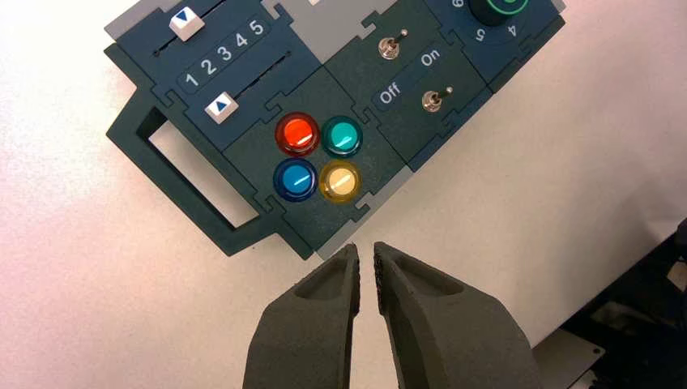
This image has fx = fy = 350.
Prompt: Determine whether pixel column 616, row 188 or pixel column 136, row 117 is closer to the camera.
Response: Pixel column 136, row 117.

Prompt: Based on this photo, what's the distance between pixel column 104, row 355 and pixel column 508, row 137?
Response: 461 millimetres.

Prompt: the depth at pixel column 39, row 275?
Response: 297 millimetres.

